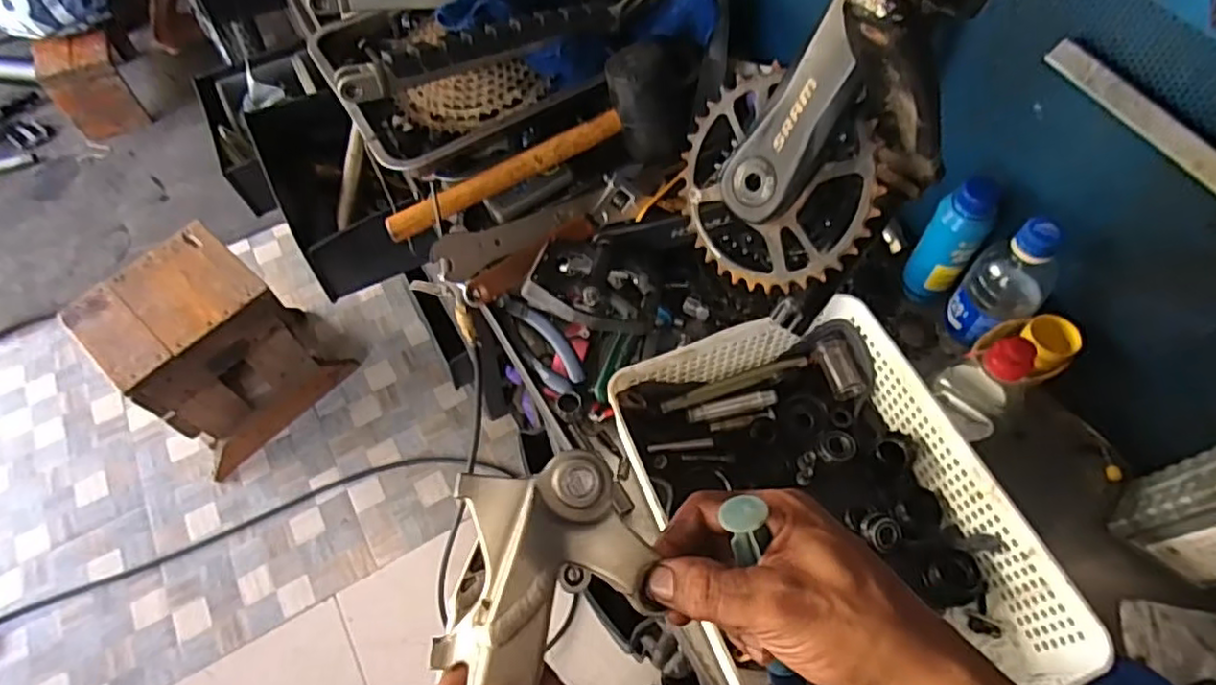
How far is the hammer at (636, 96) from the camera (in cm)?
68.6
